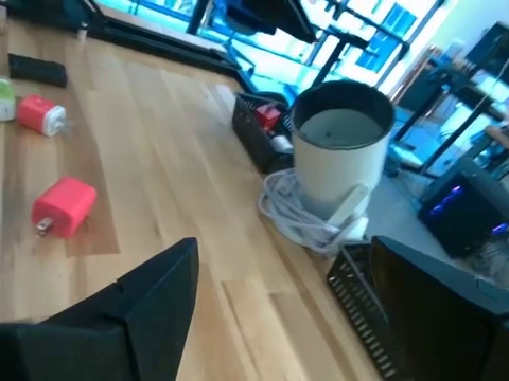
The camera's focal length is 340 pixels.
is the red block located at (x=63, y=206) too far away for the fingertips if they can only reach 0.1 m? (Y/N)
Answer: Y
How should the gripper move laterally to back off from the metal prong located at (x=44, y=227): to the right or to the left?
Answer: right
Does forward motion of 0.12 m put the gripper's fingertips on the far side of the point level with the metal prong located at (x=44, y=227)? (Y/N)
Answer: N
